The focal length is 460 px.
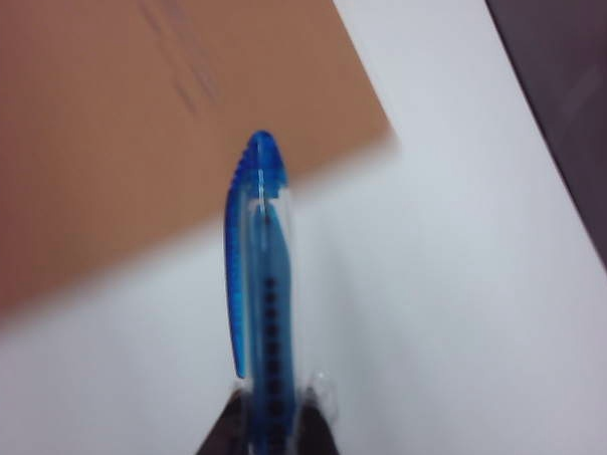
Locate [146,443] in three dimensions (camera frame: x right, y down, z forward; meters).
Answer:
(-0.079, 0.109, 0.234)

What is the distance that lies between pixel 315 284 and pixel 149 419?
108 mm

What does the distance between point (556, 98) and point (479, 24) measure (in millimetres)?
59

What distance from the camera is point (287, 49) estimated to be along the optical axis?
25.7 cm

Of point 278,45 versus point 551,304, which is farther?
point 278,45

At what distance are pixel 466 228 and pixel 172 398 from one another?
0.176 meters

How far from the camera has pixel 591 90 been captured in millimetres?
245

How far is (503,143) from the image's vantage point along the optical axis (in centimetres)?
24.4

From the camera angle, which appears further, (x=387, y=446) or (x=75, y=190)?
(x=75, y=190)

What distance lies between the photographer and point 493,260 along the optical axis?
0.236 meters

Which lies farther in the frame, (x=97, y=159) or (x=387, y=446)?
(x=97, y=159)

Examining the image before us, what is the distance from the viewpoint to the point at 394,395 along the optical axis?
23.0 centimetres

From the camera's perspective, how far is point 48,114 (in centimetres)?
25.9

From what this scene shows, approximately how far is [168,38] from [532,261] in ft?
0.764

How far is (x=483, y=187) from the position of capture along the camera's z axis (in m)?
0.242

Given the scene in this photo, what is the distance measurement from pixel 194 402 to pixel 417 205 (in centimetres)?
15.4

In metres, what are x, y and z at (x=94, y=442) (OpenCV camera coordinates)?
(-0.106, 0.109, 0.236)

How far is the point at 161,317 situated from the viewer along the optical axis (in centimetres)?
24.3

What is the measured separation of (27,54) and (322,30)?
0.169 metres

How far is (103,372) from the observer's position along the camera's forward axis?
24.0cm

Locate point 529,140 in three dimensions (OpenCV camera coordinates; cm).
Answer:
(12.1, -4.7, 24.3)
